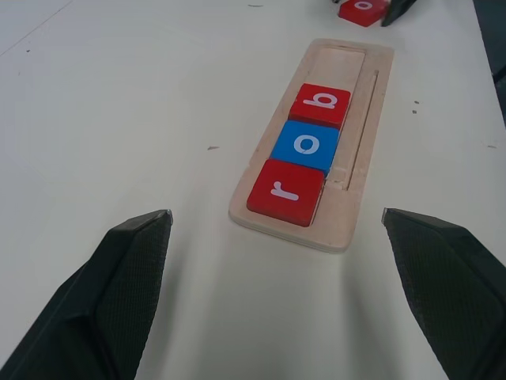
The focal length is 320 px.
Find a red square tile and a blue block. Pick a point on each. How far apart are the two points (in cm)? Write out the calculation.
Red square tile: pixel (285, 193), depth ≈ 15.2 cm
Blue block: pixel (304, 144), depth ≈ 17.1 cm
Difference across the image ≈ 2.9 cm
Depth difference = 17.1 − 15.2 = 1.9 cm
Total distance = √(difference across the image² + depth difference²) = √(2.9² + 1.9²) = 3.5 cm
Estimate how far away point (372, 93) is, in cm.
20.7
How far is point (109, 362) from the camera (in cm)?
6.4
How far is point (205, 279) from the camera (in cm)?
14.4
